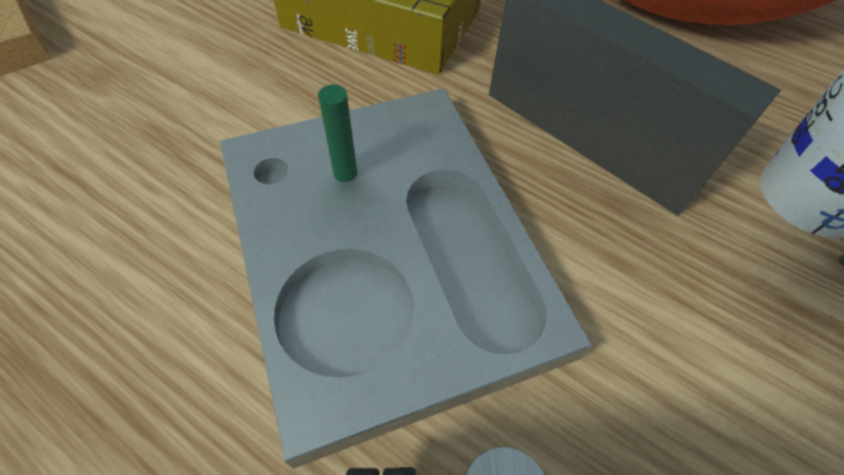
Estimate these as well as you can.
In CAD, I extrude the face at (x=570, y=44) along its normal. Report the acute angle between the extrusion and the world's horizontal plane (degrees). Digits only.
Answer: 0
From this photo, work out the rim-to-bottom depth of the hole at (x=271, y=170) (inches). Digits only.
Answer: 0.2
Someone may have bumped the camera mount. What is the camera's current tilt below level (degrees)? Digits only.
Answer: 57
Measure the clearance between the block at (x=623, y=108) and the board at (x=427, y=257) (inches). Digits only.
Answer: 1.0
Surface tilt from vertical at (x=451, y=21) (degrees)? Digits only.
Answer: 0
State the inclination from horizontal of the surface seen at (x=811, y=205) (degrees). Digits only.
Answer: 86
